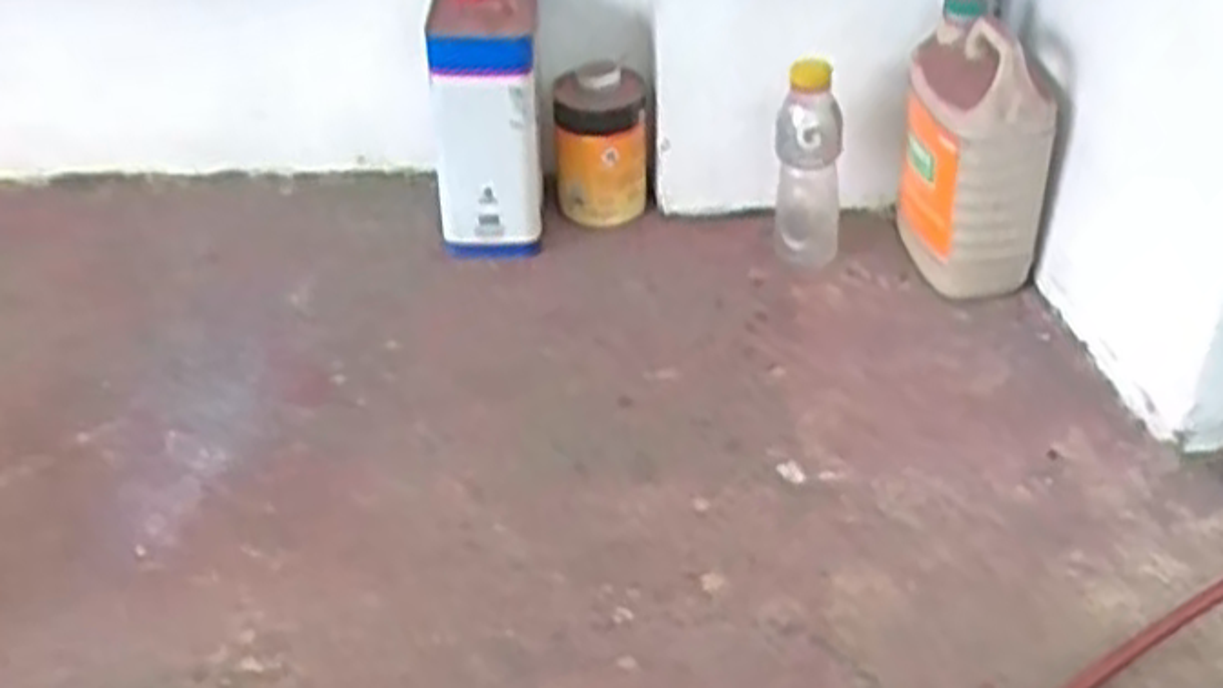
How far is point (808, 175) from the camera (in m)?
1.196
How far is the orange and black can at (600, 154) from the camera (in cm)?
132.1
